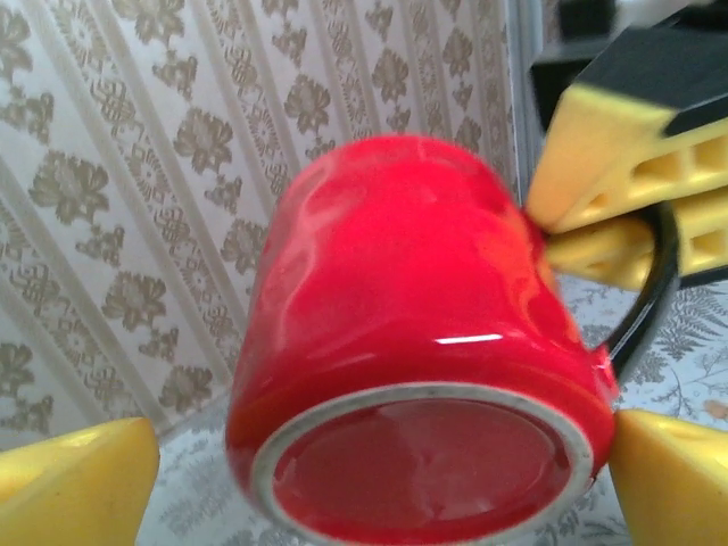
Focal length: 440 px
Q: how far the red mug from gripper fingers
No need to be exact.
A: 0.02 m
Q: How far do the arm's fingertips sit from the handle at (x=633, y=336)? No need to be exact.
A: 0.06 m
